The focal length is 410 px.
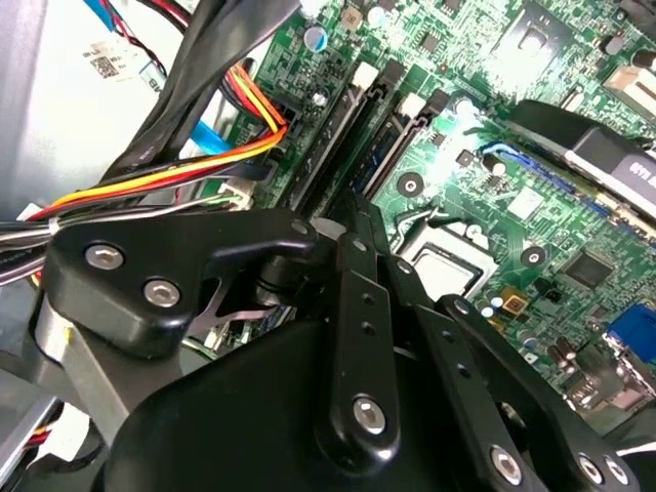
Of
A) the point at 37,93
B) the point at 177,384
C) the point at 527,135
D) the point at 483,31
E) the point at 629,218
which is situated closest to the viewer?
the point at 177,384

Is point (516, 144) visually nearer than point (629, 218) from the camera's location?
No

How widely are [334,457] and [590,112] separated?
17.5 centimetres

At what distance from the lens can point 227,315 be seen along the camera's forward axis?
107mm

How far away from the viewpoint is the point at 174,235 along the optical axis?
0.293 feet

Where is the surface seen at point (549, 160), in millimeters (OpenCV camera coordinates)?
(74, -27, 134)

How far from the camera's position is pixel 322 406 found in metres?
0.066

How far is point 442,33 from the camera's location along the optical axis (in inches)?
6.04

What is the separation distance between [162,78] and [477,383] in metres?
0.122

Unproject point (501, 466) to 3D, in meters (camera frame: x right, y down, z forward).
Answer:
(0.028, 0.036, 0.065)

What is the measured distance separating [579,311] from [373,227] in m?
0.145

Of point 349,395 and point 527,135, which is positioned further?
point 527,135

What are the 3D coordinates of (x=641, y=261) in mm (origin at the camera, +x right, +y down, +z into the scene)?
(159, 10, 203)

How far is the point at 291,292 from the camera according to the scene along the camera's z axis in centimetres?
11.5

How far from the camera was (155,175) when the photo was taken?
0.415ft

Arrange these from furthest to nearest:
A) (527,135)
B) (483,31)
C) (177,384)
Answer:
1. (483,31)
2. (527,135)
3. (177,384)

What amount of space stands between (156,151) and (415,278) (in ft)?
0.294

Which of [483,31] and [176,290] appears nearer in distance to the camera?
[176,290]

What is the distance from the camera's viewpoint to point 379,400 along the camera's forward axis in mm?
68

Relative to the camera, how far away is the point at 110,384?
0.066 metres

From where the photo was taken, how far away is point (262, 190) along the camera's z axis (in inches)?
7.14

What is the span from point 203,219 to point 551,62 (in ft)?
0.485

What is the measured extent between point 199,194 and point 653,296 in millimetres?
238
